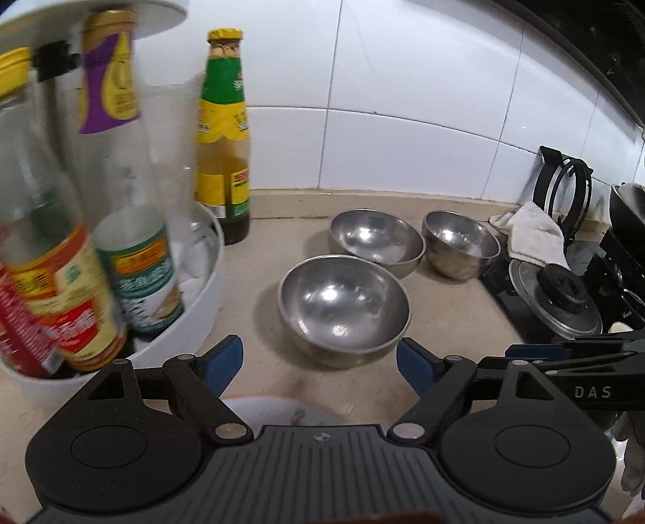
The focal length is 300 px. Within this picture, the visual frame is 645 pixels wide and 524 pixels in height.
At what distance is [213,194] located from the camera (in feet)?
1.089

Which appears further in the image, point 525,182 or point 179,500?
point 525,182

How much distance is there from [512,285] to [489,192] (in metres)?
0.236

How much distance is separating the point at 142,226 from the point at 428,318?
29.5cm

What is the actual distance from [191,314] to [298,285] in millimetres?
101

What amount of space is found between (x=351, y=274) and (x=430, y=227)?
16.7 centimetres

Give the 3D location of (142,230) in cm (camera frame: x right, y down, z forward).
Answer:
(-12.0, -2.8, 17.6)

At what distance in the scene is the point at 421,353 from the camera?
0.116 m

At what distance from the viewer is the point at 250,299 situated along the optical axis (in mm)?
316

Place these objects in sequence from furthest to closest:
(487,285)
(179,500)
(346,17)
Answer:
(487,285)
(346,17)
(179,500)

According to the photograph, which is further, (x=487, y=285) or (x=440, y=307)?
(x=487, y=285)

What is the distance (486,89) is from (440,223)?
10.27 inches

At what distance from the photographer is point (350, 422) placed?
220 millimetres

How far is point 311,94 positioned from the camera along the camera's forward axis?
1.167ft

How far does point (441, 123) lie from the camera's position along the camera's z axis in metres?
0.415

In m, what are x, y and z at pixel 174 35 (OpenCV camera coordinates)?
(-0.185, -0.298, 0.256)

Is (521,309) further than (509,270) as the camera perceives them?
No

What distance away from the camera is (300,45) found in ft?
1.007

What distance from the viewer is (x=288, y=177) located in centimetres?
43.0

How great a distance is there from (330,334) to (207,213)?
19.7cm

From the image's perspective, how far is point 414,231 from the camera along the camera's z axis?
36.7cm

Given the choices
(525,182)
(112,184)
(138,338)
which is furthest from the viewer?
(525,182)

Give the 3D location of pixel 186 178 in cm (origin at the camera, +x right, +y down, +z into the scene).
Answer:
(-12.6, -8.7, 25.0)
